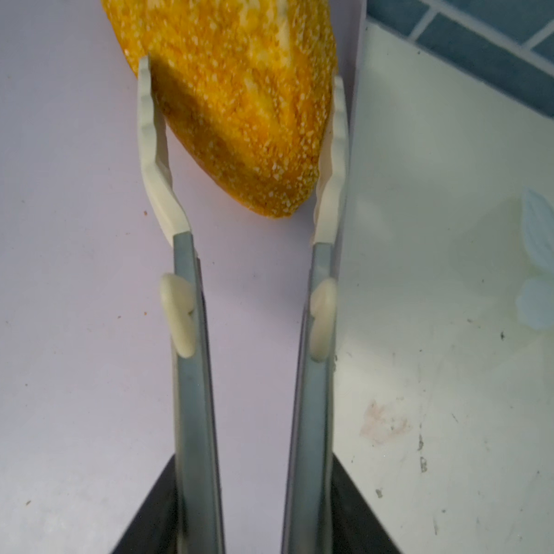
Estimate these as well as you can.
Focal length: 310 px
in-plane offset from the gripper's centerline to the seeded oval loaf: Left 0.000 m and up 0.109 m.
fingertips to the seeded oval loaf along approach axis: 0.092 m.
